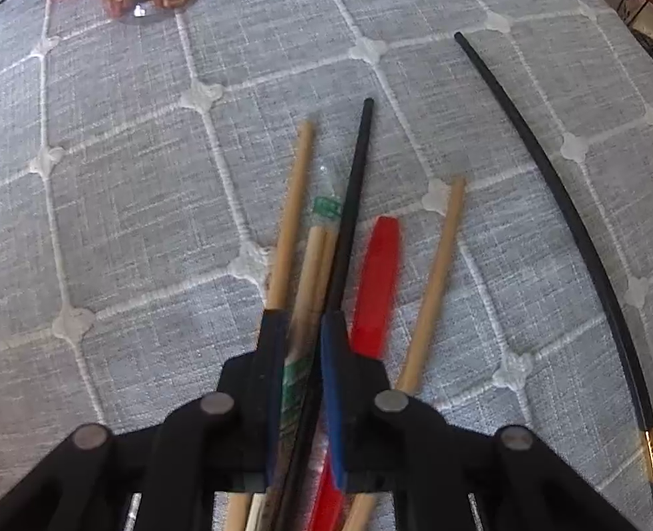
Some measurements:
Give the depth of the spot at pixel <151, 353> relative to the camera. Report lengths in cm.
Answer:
12.8 centimeters
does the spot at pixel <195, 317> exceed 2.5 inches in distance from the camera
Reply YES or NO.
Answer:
YES
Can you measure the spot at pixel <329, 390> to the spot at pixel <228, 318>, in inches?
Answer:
2.1 inches
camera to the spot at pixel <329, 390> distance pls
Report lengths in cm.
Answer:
9.2 centimeters
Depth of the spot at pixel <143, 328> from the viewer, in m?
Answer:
0.129 meters
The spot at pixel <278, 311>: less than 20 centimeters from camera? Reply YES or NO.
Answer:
YES
